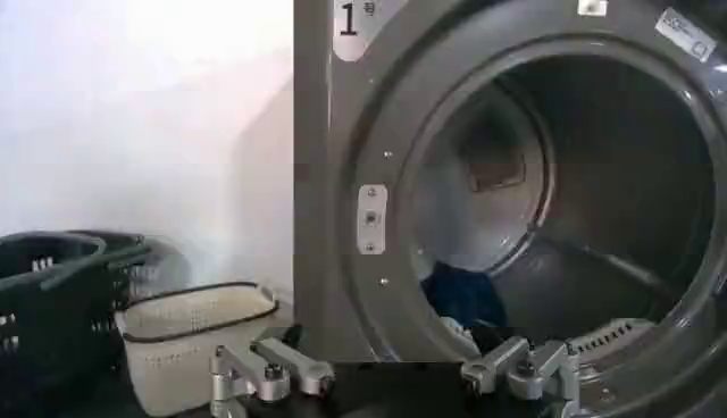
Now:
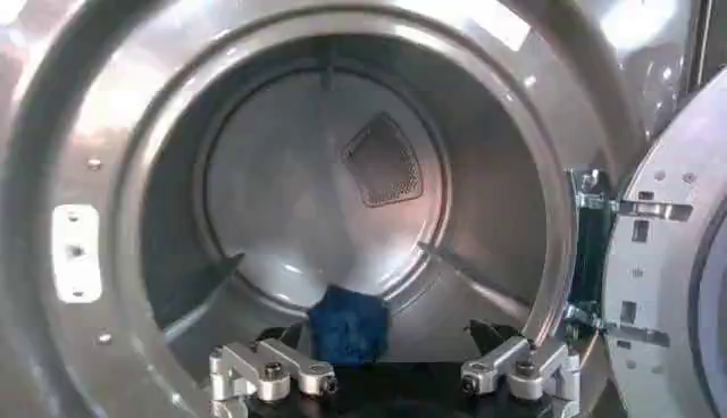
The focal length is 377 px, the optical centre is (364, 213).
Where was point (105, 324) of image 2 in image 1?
[385, 271]
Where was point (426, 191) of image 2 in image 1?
[528, 177]
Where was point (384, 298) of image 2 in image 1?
[490, 274]
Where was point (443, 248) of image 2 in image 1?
[548, 227]
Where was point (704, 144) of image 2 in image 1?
out of view
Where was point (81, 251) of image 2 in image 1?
[374, 218]
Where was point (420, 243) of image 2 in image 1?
[524, 225]
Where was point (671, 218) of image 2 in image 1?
out of view
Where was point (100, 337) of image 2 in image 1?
[381, 280]
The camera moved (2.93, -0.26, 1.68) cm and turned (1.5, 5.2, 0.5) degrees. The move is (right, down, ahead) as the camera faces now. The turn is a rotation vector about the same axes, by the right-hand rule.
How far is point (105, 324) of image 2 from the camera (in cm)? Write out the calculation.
In image 1: (385, 271)
Lens distortion: small
Without the rotation = (385, 271) rotated by (-1.5, -5.2, -0.5) degrees = (351, 281)
Disparity in x = 351 - 105 = 246 px
Pixels from centre = 351 - 364 = -13 px
Depth = (focal length * move right - pixels from centre * move ahead) / disparity = (377 * 2.93 - (-13) * 1.68) / 246 = (1104.61 - (-21.84)) / 246 = 1126.45 / 246 = 4.6 cm
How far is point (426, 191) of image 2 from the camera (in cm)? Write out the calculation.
In image 1: (528, 177)
Lens distortion: small
Without the rotation = (528, 177) rotated by (-1.5, -5.2, -0.5) degrees = (488, 187)
Disparity in x = 488 - 426 = 62 px
Pixels from centre = 488 - 364 = 124 px
Depth = (focal length * move right - pixels from centre * move ahead) / disparity = (377 * 2.93 - 124 * 1.68) / 62 = (1104.61 - 208.32) / 62 = 896.29 / 62 = 14.5 cm
